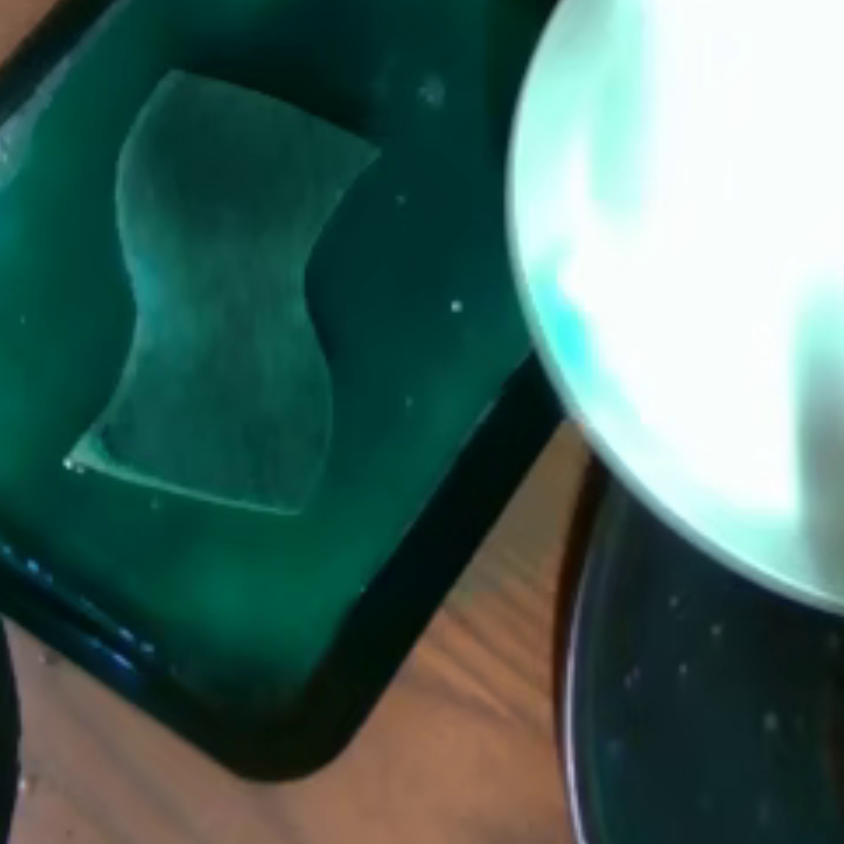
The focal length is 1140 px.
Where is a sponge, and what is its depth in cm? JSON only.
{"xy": [232, 176], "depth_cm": 32.9}
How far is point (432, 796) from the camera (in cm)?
36.4
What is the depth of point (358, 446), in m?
0.358
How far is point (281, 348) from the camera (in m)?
0.338
